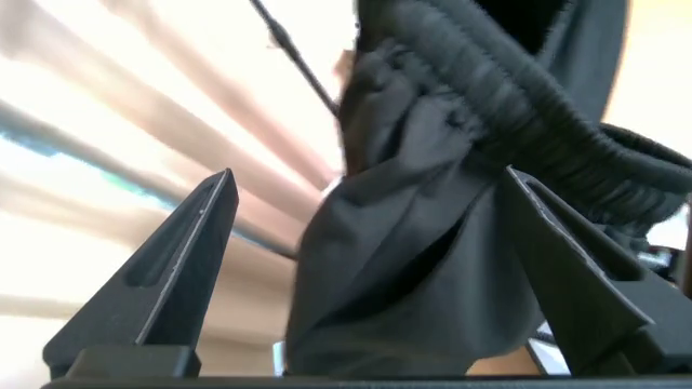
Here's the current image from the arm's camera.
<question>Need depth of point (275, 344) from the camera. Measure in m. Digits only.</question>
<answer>1.287</answer>
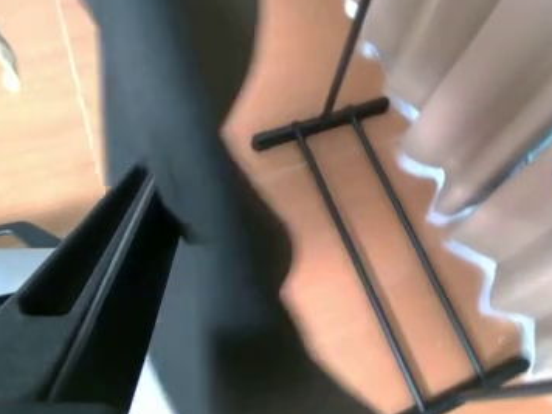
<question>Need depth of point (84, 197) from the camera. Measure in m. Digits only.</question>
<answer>1.215</answer>
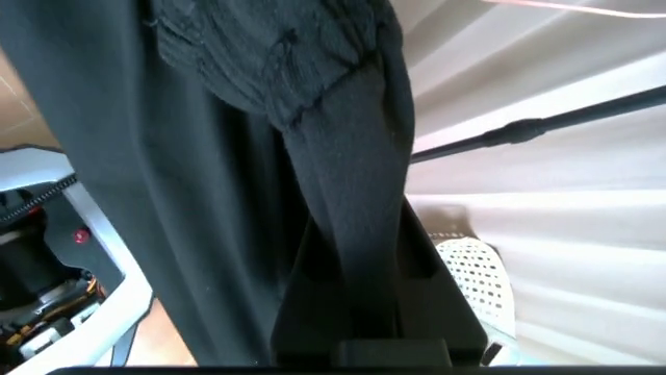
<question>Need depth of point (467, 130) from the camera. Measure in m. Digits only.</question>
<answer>0.825</answer>
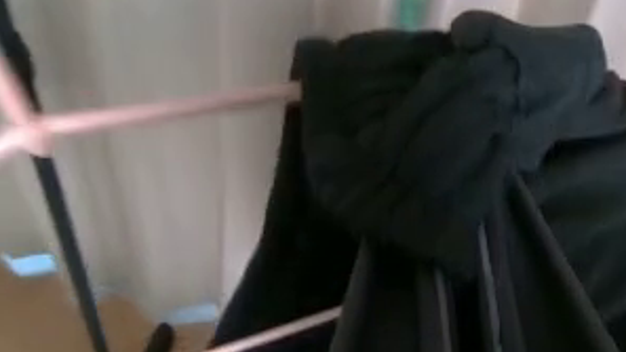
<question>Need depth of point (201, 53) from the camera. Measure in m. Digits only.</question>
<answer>0.935</answer>
